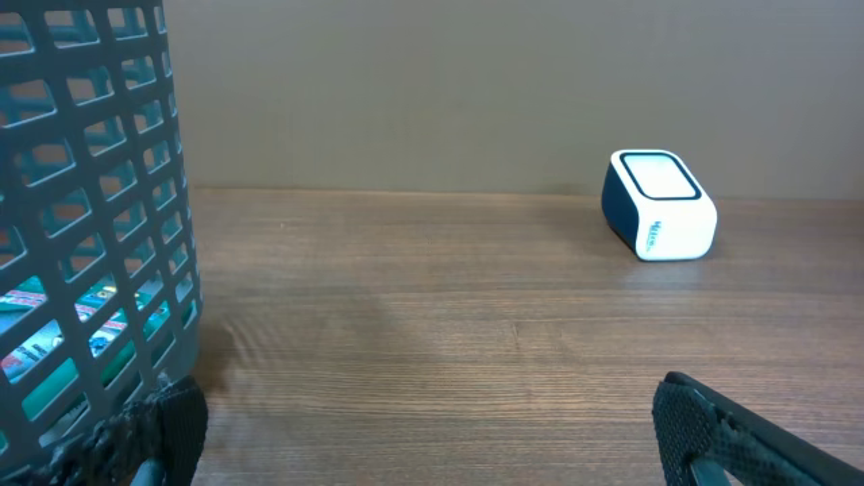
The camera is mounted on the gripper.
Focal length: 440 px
How far is the fingertip position from the green packet? Round it. Say it as you would aloud. Answer: seventeen centimetres
